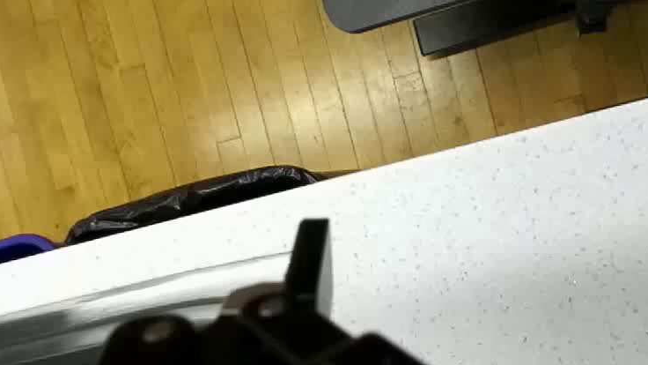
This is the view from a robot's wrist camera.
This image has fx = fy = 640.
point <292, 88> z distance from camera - 1387 mm
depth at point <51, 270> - 528 mm
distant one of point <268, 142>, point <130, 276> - Point <268, 142>
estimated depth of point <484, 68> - 1269 mm
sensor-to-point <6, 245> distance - 1134 mm
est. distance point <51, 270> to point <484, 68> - 962 mm
